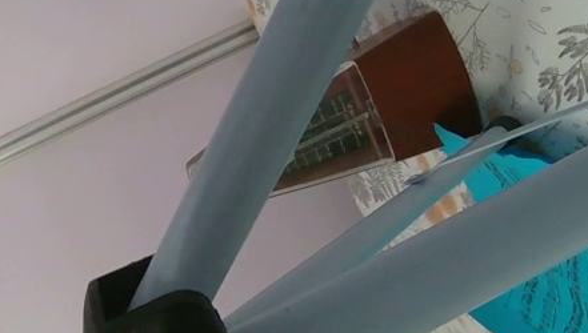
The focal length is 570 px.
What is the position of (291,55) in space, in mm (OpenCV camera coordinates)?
(-1, -17, 91)

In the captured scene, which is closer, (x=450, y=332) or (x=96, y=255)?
(x=450, y=332)

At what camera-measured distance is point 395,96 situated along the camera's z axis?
407 millimetres

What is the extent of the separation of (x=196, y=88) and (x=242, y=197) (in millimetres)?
782

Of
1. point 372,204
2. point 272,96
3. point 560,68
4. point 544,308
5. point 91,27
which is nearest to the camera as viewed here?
point 272,96

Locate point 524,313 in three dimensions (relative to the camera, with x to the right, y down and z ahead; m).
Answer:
(0.175, 0.114, 0.471)

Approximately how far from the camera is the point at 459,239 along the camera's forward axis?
0.105 meters

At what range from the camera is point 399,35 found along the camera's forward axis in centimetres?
41.0

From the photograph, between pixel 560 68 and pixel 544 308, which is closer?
pixel 560 68

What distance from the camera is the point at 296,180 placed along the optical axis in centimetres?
41.9

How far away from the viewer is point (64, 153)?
80.5 cm

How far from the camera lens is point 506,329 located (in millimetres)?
485

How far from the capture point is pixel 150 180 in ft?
2.656

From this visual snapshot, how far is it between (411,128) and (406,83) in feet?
0.103

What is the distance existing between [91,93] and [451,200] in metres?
0.540

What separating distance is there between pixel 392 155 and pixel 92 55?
18.56 inches

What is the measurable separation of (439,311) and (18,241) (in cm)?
78.7

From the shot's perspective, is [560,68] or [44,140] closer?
[560,68]

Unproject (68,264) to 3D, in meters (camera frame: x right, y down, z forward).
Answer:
(-0.317, 0.138, 0.765)

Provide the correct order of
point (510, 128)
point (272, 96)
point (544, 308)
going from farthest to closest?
1. point (544, 308)
2. point (510, 128)
3. point (272, 96)

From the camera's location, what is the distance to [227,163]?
9.4 centimetres

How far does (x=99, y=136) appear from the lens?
2.686 feet

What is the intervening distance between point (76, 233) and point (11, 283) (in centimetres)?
11.4
